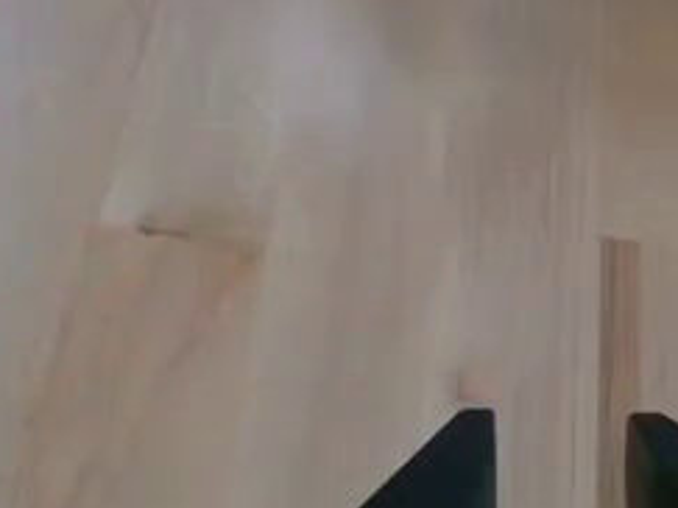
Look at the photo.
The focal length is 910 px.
the spot at pixel column 34, row 397 or the spot at pixel column 425, row 34 in front = the spot at pixel column 34, row 397
the spot at pixel column 149, row 54 z distance from camera = 27.0 centimeters
sensor-to-spot at pixel column 269, row 355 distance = 22.9 centimeters
the spot at pixel column 149, row 305 distance to camera = 23.6 centimeters
the spot at pixel column 59, row 23 depth value = 27.5 centimeters
